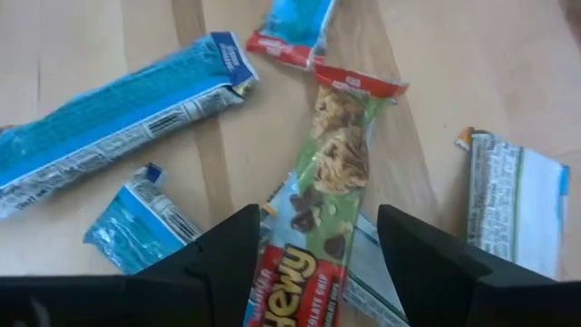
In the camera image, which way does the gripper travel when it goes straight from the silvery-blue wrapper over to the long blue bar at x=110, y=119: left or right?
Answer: left
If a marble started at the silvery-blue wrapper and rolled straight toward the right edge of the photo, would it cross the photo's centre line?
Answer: no
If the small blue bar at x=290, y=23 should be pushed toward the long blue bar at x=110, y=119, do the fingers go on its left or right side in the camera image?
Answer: right
